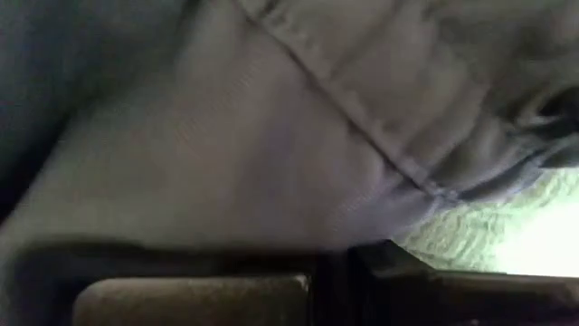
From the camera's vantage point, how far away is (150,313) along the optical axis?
35 mm

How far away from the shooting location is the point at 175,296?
35 millimetres

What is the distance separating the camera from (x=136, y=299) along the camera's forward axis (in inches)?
1.38

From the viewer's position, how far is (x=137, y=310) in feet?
0.12

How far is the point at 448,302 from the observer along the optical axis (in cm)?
3.9

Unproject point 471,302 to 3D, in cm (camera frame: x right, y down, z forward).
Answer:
(2.2, 1.7, 3.5)

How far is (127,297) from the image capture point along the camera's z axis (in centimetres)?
3.5

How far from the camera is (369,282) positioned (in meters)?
0.07

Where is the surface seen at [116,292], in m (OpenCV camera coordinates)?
(-0.021, 0.016, 0.035)

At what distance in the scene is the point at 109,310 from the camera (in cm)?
3.5

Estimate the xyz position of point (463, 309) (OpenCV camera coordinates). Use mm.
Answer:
(22, 18, 36)

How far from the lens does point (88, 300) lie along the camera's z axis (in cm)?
3.5
